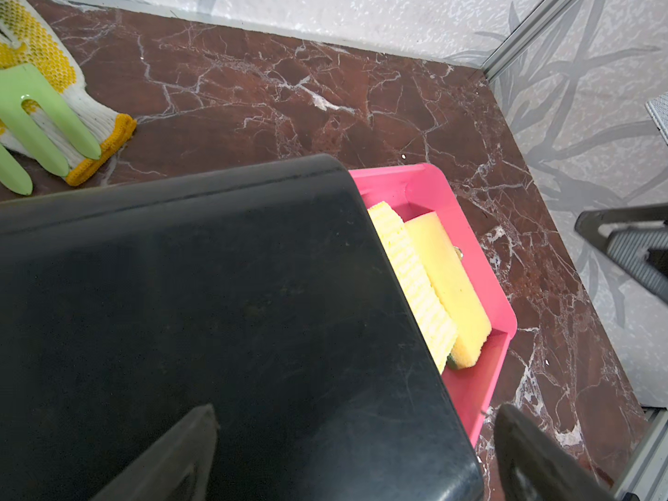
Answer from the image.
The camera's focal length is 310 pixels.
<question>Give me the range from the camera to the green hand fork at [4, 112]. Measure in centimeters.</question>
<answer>25.9 centimeters</answer>
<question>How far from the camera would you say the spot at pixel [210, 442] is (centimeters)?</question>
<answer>9.7 centimeters</answer>
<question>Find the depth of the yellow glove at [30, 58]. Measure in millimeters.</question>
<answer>279 millimeters</answer>
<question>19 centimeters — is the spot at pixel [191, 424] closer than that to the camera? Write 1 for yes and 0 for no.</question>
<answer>1</answer>
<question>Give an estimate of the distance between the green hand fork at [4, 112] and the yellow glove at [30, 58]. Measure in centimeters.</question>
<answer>5.5 centimeters</answer>
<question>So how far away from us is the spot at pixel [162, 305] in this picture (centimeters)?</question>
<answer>10.8 centimeters</answer>
